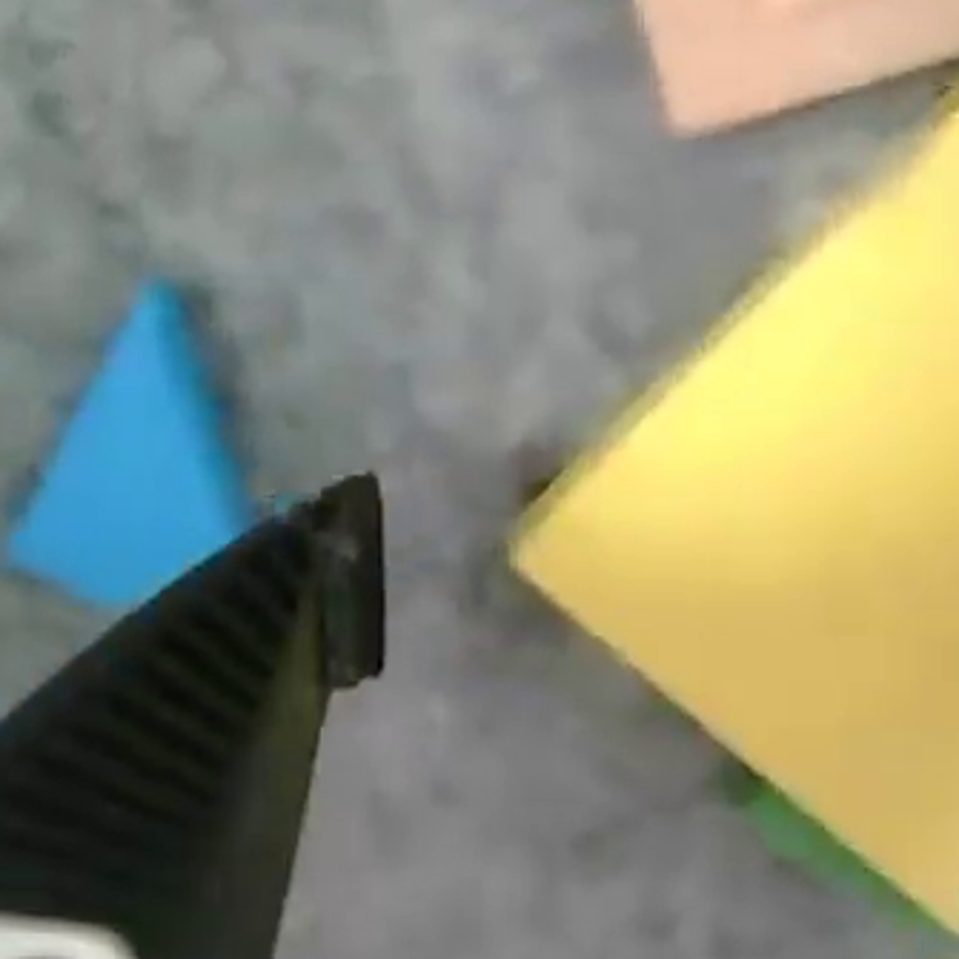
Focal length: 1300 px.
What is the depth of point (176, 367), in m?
0.135
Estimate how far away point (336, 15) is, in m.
0.124
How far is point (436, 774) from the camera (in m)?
0.169
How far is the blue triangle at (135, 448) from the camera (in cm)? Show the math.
Physical span ≈ 2.3 cm
Edge pixels: (71, 416), (252, 509)
Span in pixels = √((252 − 71)² + (509 − 416)²) = 203 px
Depth = focal length × physical span ÷ span in pixels = 1300 × 2.3 ÷ 203 = 14.7 cm
